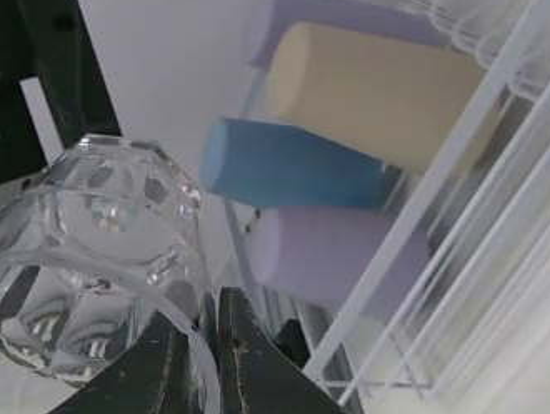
### Who's closer to the camera, the point at (74, 167) or the point at (89, 7)?
Closer: the point at (74, 167)

### How far into the scene is the point at (155, 70), counting from the camera?
Somewhere near 69.3 cm.

### Tell me: the point at (140, 251) or the point at (354, 169), which is nearer the camera?
Pretty sure it's the point at (140, 251).

### What distance is there between the point at (155, 70) and the point at (89, 7)?
I'd say 9.5 cm.

### What's the depth of the point at (299, 4) in this frame?
Roughly 45.8 cm from the viewpoint.

### depth of the point at (374, 197)
Maybe 52.3 cm.

### Calculate the distance from the point at (354, 169) to the point at (299, 4).
~13.2 cm

### How far is the point at (374, 197) to the point at (140, 251)?
40.5 cm or so.

